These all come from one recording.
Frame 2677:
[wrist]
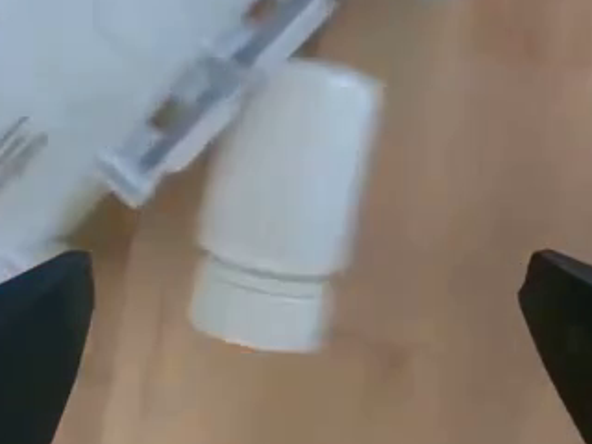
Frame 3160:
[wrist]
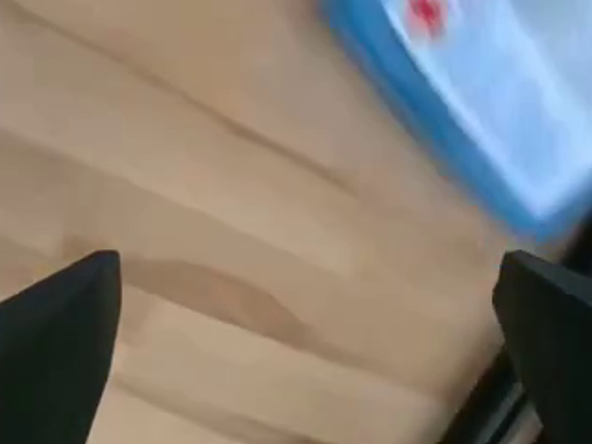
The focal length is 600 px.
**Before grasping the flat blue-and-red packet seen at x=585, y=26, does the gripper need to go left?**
No

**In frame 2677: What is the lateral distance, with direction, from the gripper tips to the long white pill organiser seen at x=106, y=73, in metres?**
Left: 0.048 m

